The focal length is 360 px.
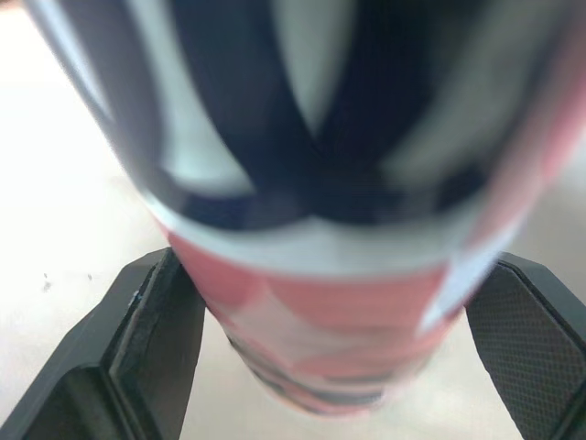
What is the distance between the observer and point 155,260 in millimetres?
73

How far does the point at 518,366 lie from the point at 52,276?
0.512ft

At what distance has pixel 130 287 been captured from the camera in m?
0.07

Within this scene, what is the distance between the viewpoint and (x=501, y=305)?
7.5cm

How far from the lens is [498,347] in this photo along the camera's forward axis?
0.08 meters

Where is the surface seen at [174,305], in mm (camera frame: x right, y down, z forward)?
(-23, 16, 70)

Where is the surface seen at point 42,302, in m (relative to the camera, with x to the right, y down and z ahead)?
(-0.094, 0.030, 0.133)

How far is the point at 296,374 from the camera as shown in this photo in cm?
7.2

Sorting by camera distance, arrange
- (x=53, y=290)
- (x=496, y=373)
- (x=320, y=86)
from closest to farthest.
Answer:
1. (x=320, y=86)
2. (x=496, y=373)
3. (x=53, y=290)

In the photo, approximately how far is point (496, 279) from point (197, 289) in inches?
2.55

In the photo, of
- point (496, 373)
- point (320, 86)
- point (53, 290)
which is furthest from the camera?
point (53, 290)

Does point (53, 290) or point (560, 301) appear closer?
point (560, 301)

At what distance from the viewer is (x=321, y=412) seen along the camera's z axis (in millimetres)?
79

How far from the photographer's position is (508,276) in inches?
2.87

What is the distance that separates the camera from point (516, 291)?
0.07 metres

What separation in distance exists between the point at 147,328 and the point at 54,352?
0.01 meters

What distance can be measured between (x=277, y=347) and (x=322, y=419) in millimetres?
24

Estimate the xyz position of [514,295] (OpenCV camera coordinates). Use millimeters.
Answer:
(44, 15, 72)

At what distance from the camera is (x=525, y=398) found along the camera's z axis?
2.69 inches

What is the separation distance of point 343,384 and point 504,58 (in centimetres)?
6.6

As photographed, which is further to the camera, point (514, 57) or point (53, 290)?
point (53, 290)

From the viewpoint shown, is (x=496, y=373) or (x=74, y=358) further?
(x=496, y=373)
